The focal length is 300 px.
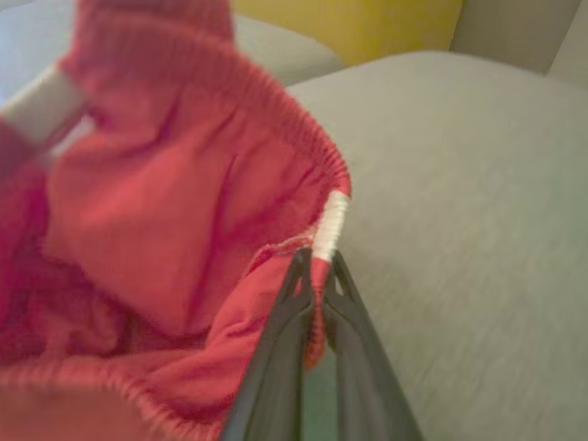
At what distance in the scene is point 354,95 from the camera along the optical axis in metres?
0.321

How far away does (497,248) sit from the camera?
158 mm

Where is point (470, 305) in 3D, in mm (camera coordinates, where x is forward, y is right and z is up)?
(135, 84, -41)

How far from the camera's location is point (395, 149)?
23.0 centimetres

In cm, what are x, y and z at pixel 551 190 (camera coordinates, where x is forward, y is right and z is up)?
(19.2, 17.8, 2.1)

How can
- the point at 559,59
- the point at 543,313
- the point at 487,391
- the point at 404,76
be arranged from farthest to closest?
the point at 559,59, the point at 404,76, the point at 543,313, the point at 487,391

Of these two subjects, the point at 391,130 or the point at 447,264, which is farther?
the point at 391,130

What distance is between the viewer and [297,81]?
0.533 meters

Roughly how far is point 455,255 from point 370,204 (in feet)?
0.187

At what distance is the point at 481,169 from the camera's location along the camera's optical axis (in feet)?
0.685

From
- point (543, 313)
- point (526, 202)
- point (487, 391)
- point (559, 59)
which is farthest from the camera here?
point (559, 59)

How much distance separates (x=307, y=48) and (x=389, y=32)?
17.4cm

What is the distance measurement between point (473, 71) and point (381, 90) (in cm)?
14.4

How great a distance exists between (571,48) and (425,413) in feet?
3.541

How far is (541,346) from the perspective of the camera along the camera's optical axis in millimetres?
121

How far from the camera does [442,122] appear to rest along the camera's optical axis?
26.0cm

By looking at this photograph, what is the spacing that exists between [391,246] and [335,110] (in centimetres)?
17.7

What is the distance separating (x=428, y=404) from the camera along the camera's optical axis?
10.8 centimetres

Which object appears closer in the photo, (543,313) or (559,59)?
(543,313)

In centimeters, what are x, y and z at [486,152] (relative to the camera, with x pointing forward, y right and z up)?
(22.4, 15.0, 5.3)

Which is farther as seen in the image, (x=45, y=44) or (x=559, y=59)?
(x=559, y=59)

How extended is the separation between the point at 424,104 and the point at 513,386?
261 millimetres

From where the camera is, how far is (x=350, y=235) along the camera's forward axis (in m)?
0.168
